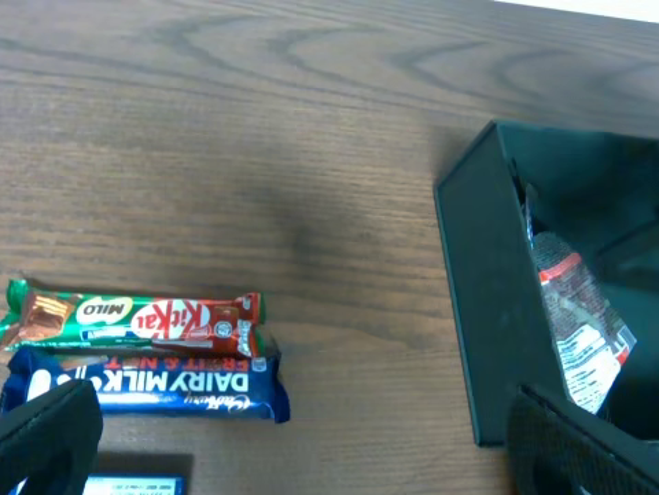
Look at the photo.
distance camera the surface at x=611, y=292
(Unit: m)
0.343
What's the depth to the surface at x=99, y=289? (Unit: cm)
25.0
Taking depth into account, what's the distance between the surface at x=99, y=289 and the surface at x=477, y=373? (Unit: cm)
23.0
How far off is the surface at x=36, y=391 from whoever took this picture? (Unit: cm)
20.8
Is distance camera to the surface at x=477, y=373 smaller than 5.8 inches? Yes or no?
No
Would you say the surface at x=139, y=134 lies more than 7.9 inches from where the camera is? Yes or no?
Yes
